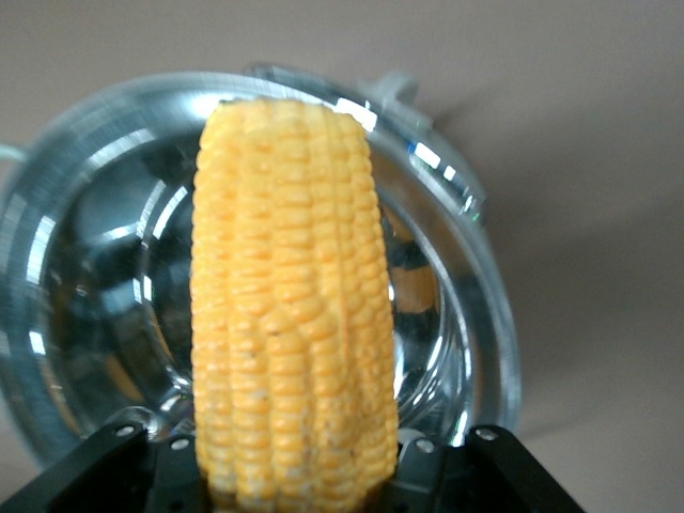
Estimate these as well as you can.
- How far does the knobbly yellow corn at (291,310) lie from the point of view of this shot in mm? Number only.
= 97
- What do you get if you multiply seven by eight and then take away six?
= You get fifty, because seven times eight is fifty-six and taking away six leaves fifty.
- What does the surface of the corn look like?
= It is covered in bumpy kernels arranged in lengthwise rows.
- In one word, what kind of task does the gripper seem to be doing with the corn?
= Pick-and-place
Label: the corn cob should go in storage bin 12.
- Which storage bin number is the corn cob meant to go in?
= Bin 12
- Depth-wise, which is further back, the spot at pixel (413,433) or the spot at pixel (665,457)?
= spot at pixel (665,457)
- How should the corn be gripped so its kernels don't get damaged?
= Gently but firmly
